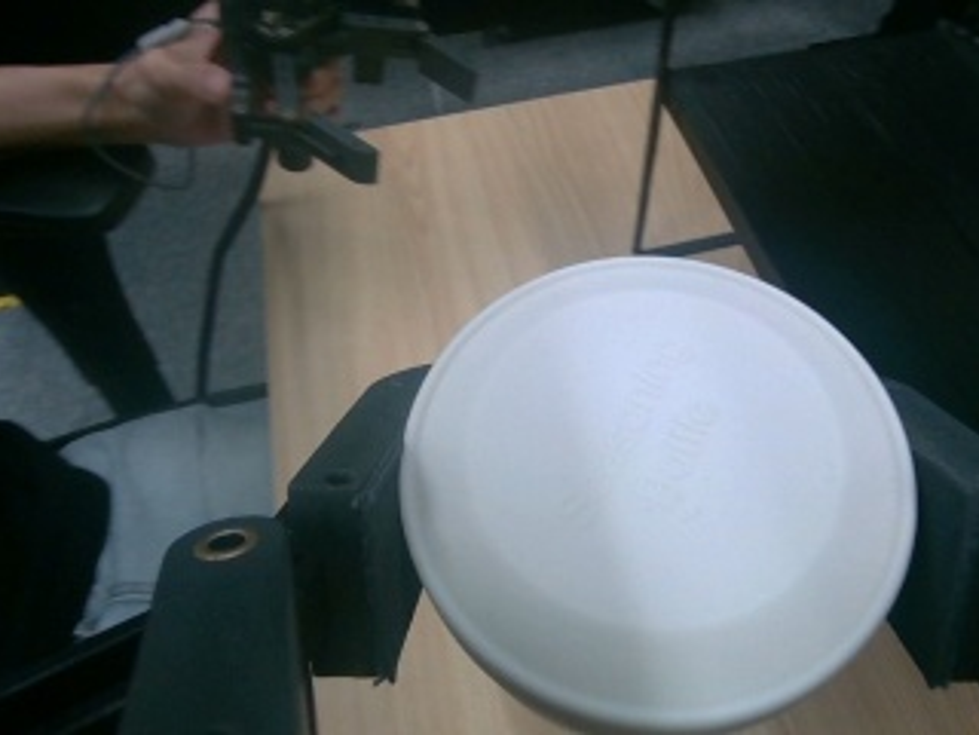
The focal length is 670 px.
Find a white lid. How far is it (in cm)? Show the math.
Position in the image: (659, 476)
Endpoints: (402, 494), (913, 494)
Apparent size = 913 - 402 = 511 px
Physical size: about 6.6 cm
Depth = focal length * physical size / apparent size = 670 * 6.6 / 511 = 8.7 cm
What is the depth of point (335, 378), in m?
0.523
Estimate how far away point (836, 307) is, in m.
0.346
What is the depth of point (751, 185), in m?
0.392
